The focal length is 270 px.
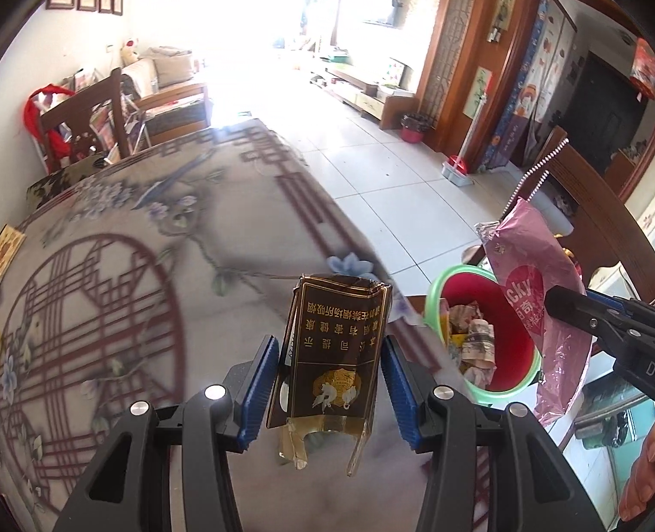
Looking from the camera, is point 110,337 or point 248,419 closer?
point 248,419

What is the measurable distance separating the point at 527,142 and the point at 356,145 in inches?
78.22

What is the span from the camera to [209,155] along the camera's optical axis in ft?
1.428

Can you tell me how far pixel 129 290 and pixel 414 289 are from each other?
1154 millimetres

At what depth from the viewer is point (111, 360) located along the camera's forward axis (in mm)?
202

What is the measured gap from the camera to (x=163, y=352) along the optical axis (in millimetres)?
221

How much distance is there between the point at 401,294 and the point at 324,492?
0.221 m

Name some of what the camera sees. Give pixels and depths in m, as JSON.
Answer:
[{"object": "dark cigarette pack", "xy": [336, 349], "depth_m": 0.108}, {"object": "worktop", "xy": [158, 246], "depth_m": 0.298}]

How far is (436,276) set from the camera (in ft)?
4.159

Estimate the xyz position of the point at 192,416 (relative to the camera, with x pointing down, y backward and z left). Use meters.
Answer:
(0.042, -0.059, 0.039)

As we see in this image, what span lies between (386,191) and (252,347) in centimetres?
158.3

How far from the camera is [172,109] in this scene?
1479mm

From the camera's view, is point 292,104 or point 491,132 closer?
point 491,132

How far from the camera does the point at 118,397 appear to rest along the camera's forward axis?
0.182 m

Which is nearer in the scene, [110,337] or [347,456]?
[347,456]

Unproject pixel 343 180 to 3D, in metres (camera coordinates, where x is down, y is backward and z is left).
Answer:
(-0.560, -1.672, -0.102)

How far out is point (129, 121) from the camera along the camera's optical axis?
3.576ft

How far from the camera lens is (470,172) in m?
1.937
